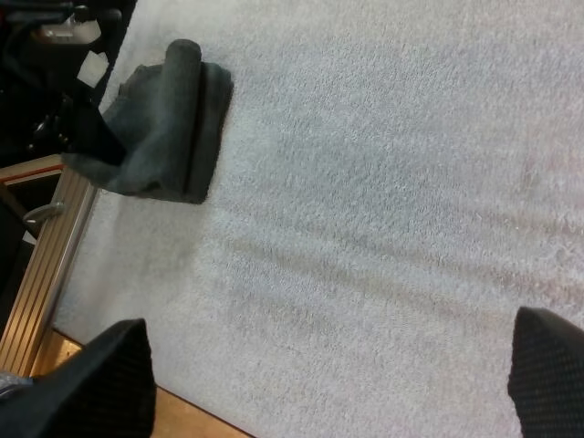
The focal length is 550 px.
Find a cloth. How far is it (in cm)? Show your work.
Position in the image: (165, 116)
Edge pixels: (121, 193), (224, 70)
Size in pixels = √((224 − 121)² + (193 − 70)²) = 160 px
True size ≈ 17.2 cm
Depth = focal length × true size / size in pixels = 550 × 17.2 / 160 = 59.1 cm
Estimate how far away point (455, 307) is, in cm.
38.1
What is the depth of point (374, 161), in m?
0.457
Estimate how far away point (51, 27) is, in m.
0.463
